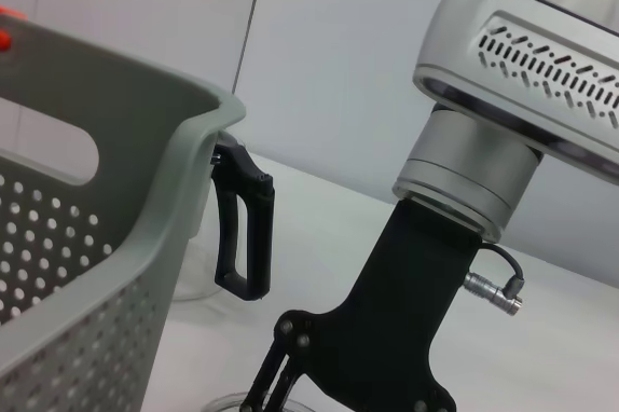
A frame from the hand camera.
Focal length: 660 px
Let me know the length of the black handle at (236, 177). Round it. 11 cm
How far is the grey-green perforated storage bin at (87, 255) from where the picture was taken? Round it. 29 cm
